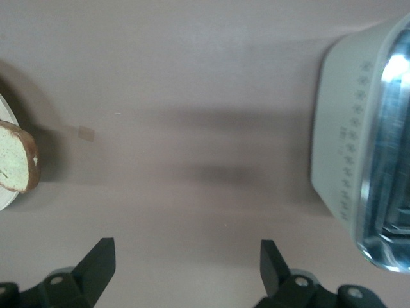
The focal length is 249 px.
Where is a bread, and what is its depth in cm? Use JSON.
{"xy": [16, 157], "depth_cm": 39.2}
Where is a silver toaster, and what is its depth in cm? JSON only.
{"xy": [346, 148], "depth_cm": 26.9}
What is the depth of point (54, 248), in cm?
52.6
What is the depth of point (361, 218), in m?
0.24
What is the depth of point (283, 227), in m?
0.45
